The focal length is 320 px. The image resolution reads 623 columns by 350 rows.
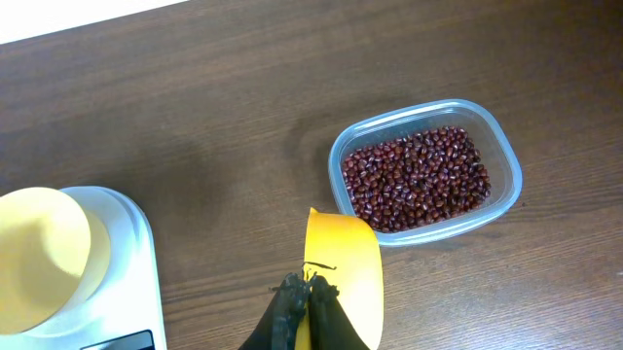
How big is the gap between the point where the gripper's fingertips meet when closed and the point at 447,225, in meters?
0.201

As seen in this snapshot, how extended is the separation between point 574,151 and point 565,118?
0.138 ft

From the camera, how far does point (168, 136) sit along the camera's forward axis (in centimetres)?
38.3

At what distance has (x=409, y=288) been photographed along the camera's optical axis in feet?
1.033

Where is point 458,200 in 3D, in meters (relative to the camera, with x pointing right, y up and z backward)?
(0.142, -0.025, -0.298)

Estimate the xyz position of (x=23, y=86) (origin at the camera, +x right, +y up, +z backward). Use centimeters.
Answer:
(-38.1, 11.9, -41.8)

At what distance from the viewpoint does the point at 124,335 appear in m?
0.294

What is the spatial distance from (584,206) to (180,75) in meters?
0.495

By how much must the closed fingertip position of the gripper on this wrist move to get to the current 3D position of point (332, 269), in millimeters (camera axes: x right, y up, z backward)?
(9, 0, -20)

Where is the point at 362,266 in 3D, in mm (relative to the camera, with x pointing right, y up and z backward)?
(20, -34, -116)

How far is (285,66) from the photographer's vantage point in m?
0.408

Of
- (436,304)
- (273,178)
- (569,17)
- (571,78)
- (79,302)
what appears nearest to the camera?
(79,302)

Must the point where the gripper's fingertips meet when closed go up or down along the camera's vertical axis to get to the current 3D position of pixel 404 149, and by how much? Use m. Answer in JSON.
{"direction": "up", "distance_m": 0.060}

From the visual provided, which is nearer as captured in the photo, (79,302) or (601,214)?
(79,302)

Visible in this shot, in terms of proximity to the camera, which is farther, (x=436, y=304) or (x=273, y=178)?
(x=273, y=178)

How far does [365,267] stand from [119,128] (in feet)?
1.266

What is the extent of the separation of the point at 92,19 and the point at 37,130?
0.175 meters

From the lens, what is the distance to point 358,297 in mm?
111

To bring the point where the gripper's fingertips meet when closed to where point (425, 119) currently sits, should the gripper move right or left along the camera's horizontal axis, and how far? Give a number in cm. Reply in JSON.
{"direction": "right", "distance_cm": 11.3}

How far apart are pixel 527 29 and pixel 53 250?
1.984 feet

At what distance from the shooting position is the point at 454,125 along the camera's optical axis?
316mm

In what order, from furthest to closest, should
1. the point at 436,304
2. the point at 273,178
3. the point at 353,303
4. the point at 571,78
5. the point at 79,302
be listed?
the point at 571,78 > the point at 273,178 > the point at 436,304 > the point at 79,302 > the point at 353,303

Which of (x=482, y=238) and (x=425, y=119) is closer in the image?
(x=425, y=119)

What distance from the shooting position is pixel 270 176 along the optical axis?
14.18 inches

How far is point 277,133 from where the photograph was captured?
14.86 inches

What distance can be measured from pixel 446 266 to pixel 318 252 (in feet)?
0.822

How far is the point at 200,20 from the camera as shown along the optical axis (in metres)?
0.440
